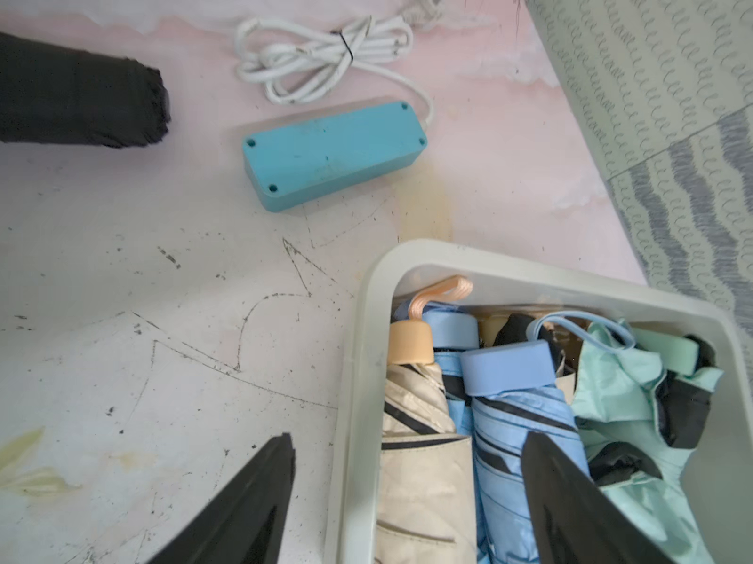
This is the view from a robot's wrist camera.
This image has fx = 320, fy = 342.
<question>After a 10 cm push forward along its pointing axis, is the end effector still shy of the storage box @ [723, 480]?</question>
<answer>nope</answer>
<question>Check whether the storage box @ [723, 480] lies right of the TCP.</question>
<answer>yep</answer>
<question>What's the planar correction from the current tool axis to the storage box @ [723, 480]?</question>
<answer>right 22.4 cm, down 13.6 cm</answer>
